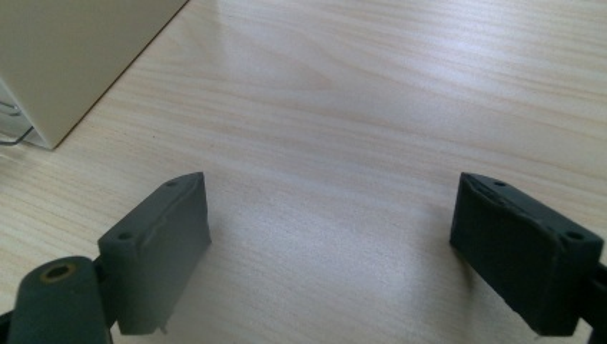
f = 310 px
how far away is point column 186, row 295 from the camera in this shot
roughly 11.3 cm

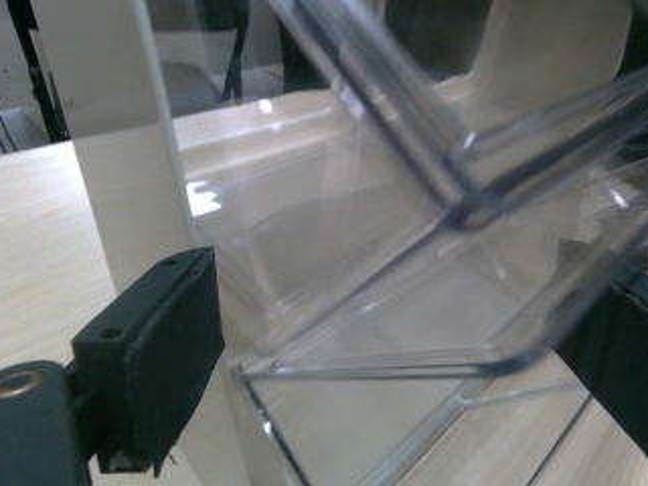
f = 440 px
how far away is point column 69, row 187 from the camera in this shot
roughly 38.5 cm

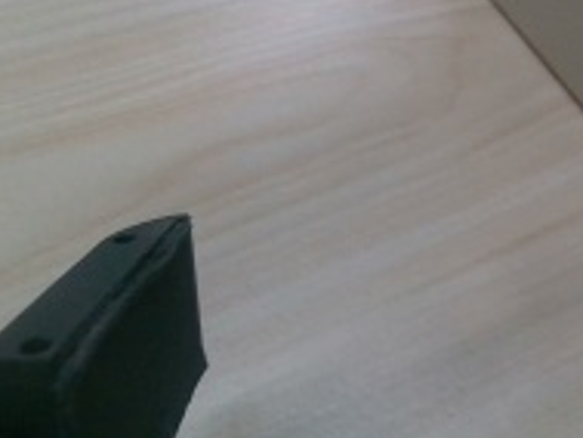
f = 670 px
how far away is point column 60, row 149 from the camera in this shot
roughly 16.3 cm

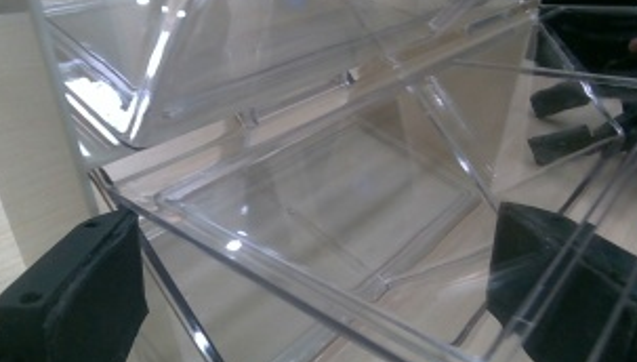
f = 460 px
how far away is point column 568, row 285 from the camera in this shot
roughly 7.8 cm

